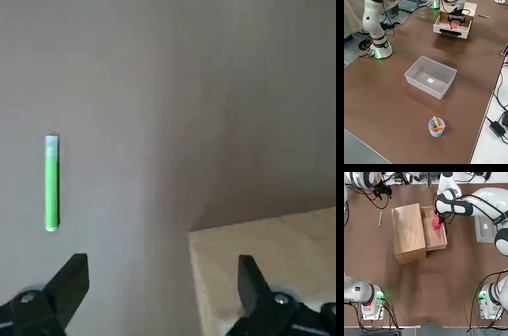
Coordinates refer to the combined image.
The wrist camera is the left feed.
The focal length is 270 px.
Q1. If I'm looking through this camera, how far away is the spot at x=45, y=172 in inches? Answer in JSON.
A1. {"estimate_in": 15}

Q2. Determine whether the green stick at x=52, y=182 is positioned at a distance of less than 8 inches from the camera. Answer in JSON.
A2. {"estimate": false}

Q3. Can you tell how far the spot at x=56, y=140 is from the camera in inches? Answer in JSON.
A3. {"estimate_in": 14}

Q4. What's the depth to the spot at x=61, y=247 in inches? Answer in JSON.
A4. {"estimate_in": 15}

Q5. Calculate the distance from the green stick at x=52, y=182 to the spot at x=265, y=126. (Unit: inches) Answer in JSON.
A5. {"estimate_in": 12}

Q6. distance camera the spot at x=306, y=180
(Unit: inches) Answer in JSON.
A6. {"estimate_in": 15}

